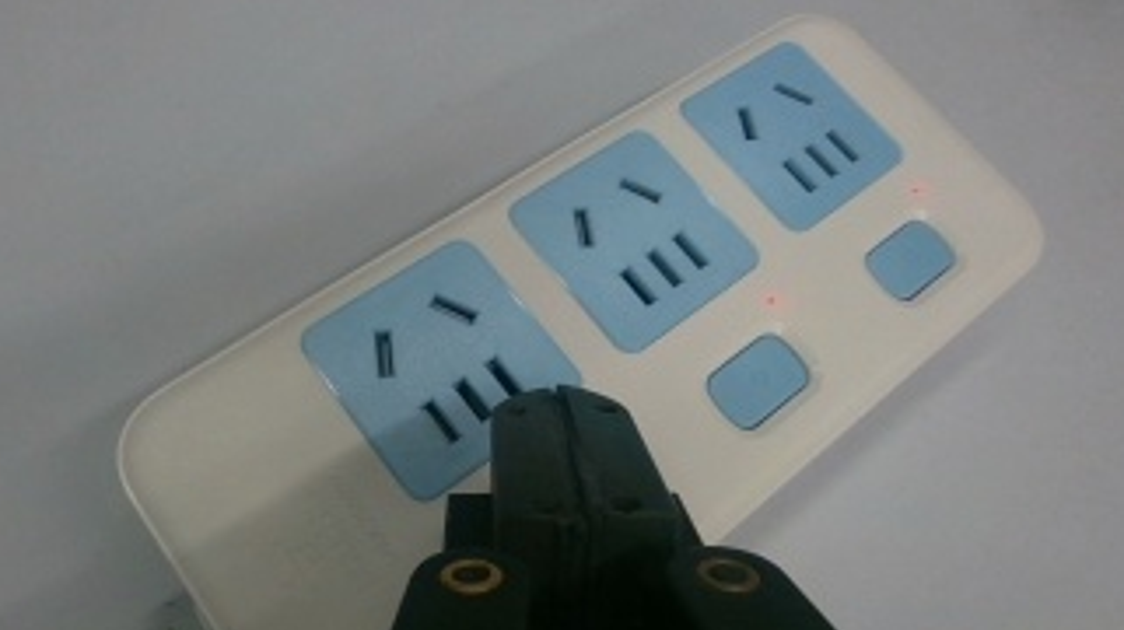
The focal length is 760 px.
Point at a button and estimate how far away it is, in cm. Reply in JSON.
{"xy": [758, 379], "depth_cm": 12.7}
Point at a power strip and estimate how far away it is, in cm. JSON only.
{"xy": [723, 271], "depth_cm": 13.3}
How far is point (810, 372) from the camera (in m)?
0.129
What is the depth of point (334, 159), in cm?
16.6
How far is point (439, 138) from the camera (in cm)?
17.1
